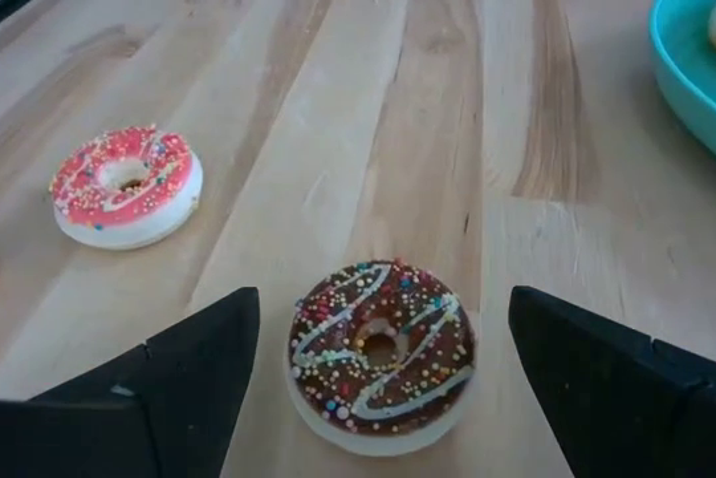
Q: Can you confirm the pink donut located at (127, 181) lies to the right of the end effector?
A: no
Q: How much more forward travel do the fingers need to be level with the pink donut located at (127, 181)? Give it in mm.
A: approx. 55 mm
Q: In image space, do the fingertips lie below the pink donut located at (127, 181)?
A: yes
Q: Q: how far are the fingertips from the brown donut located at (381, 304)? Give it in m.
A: approx. 0.004 m
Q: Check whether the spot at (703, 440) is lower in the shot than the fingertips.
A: yes
